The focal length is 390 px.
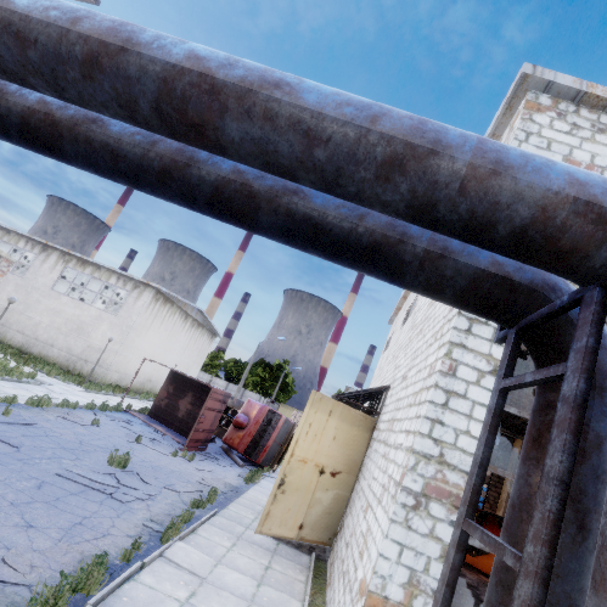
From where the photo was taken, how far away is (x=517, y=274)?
112 inches

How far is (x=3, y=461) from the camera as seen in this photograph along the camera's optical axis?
9.58 m

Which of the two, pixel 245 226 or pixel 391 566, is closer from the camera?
pixel 245 226

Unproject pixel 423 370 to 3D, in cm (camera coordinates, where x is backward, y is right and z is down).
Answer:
(-732, 236, 130)

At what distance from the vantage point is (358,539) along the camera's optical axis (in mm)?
7432

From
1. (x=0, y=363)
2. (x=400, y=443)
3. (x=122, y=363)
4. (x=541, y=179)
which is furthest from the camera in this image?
(x=122, y=363)

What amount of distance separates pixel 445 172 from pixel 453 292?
123 centimetres

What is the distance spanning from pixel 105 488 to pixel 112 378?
2099 centimetres

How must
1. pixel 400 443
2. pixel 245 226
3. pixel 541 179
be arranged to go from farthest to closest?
1. pixel 400 443
2. pixel 245 226
3. pixel 541 179

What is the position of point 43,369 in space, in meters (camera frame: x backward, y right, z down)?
(-25.27, -15.81, 4.09)

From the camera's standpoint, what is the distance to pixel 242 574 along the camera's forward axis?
8.32 metres

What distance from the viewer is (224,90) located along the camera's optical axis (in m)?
2.26

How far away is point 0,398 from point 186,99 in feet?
52.4

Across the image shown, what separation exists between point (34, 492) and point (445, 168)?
1031cm

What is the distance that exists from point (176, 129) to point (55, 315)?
3242 cm

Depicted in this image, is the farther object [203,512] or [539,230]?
[203,512]

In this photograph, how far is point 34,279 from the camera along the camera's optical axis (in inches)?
1221

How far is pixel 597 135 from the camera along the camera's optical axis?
711cm

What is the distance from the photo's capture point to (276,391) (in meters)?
63.7

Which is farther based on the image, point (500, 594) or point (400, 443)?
point (400, 443)

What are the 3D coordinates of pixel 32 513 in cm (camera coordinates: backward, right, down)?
(-767, -505, 398)

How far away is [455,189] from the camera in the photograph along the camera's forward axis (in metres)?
2.03

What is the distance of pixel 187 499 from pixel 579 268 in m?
12.6
